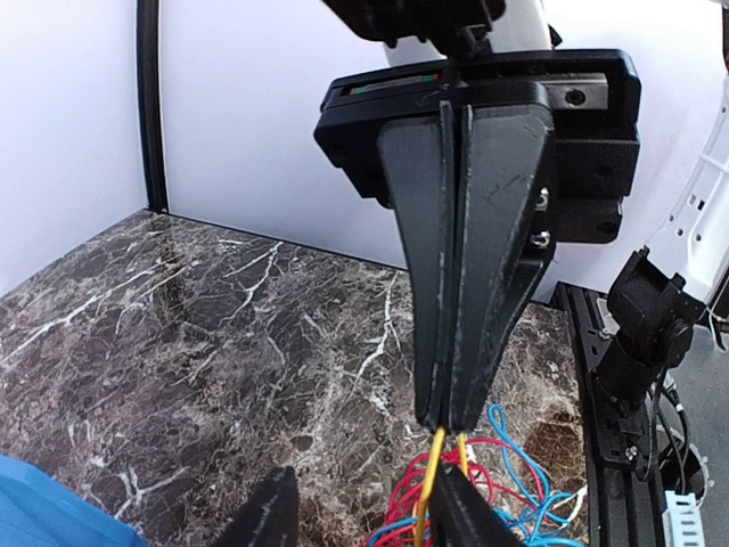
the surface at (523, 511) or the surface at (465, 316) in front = The surface at (465, 316).
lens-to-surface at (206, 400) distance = 31 centimetres.
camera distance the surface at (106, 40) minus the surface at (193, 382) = 14 centimetres.
